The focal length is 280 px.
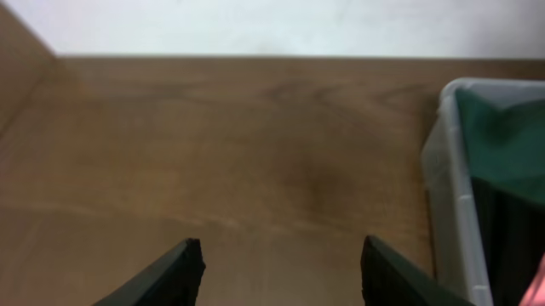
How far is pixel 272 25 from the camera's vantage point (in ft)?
1.657

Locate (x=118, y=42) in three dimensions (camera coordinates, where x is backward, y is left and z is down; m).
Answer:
(-0.579, 0.330, -0.236)

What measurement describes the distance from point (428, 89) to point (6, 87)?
31.78 inches

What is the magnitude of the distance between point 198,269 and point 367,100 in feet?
1.513

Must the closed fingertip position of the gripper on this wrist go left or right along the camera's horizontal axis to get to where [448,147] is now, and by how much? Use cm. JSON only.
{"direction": "right", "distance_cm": 18.6}

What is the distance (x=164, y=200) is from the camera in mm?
438

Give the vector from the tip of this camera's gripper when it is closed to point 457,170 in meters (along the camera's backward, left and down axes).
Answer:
(-0.184, -0.187, -0.017)

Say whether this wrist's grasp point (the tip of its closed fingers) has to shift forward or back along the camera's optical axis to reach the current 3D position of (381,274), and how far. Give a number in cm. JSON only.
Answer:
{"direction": "back", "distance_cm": 1.9}

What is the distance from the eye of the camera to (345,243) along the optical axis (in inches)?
15.08

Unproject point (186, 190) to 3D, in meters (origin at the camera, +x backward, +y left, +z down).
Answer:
(-0.443, 0.141, 0.060)

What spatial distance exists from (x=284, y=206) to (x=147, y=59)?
0.447m

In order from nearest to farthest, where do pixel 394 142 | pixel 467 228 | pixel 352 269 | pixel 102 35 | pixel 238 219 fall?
pixel 467 228
pixel 352 269
pixel 238 219
pixel 394 142
pixel 102 35

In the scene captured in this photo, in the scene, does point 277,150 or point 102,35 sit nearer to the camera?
point 277,150

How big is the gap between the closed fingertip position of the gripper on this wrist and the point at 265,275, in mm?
308

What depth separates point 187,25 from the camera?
52.4 centimetres

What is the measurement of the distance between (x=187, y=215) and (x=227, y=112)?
0.196m

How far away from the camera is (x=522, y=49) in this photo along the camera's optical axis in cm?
48.9

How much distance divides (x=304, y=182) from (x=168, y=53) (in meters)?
0.414

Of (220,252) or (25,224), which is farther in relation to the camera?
(25,224)

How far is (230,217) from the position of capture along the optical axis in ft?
1.365

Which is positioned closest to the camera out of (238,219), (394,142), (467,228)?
(467,228)

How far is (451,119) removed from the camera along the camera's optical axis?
0.989 feet

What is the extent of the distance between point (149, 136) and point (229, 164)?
16.6 cm

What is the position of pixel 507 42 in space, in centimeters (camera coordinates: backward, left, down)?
(-48.1, -41.0, -19.5)

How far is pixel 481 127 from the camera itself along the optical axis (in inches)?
11.03

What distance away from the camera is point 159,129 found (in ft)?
1.658
